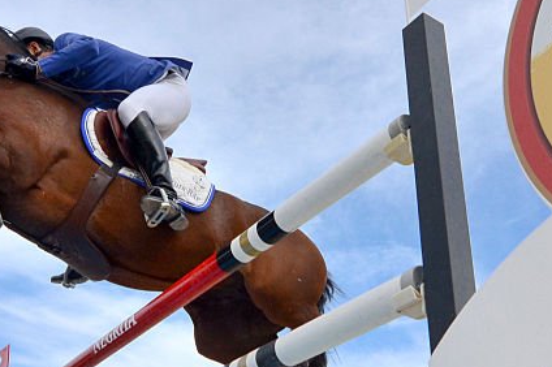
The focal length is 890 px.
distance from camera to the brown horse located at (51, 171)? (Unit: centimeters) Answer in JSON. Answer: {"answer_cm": 313.8}
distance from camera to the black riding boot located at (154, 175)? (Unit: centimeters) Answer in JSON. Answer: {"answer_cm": 309.3}
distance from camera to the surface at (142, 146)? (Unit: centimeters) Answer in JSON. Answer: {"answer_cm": 310.5}
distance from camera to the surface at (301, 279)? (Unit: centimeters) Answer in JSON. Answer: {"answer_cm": 353.3}
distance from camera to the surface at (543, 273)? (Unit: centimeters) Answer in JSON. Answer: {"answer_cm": 166.3}
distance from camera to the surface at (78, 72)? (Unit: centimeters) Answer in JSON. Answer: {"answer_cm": 338.2}
